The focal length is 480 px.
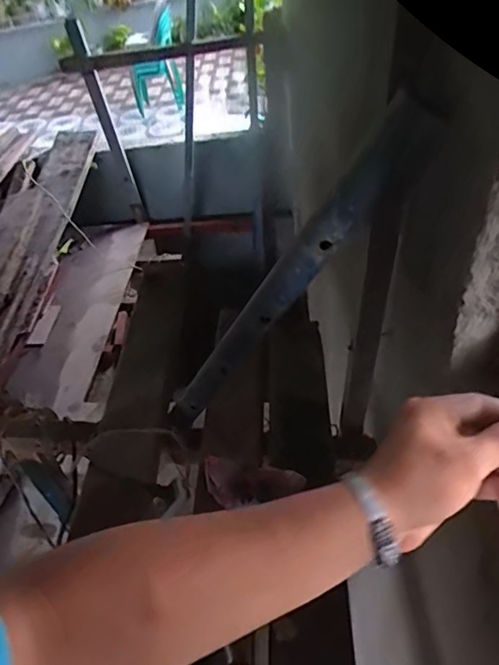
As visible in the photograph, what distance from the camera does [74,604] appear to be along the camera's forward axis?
0.24 metres

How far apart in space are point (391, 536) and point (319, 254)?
1.027ft

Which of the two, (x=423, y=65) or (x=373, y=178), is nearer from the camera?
(x=423, y=65)

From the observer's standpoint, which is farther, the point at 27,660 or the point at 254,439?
the point at 254,439

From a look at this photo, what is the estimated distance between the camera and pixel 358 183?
44.5 cm

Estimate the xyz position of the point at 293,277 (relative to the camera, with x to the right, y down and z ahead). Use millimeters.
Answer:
(51, -63, 544)

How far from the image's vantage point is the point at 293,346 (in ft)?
2.75

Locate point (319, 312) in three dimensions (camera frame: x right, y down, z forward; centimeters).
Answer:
(12.1, -3.5, 83.1)

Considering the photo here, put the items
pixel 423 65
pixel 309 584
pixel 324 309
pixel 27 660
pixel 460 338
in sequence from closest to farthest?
pixel 27 660
pixel 309 584
pixel 423 65
pixel 460 338
pixel 324 309

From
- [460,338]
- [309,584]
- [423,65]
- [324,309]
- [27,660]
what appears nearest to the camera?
[27,660]

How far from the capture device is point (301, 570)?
0.914 feet

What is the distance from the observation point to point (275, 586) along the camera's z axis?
27.3cm

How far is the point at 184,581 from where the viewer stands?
0.841 feet

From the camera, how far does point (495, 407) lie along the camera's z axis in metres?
0.32

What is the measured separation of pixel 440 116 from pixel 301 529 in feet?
1.19

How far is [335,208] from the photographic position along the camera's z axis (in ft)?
1.55

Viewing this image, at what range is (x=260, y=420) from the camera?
84.2 centimetres

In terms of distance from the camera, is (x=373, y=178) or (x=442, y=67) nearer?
(x=442, y=67)

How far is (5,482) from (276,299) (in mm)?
2173

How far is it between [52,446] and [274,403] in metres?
0.45

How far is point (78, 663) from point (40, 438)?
2.506ft

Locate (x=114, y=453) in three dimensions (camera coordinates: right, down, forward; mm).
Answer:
(-231, 207, 816)

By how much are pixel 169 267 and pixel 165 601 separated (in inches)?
44.40
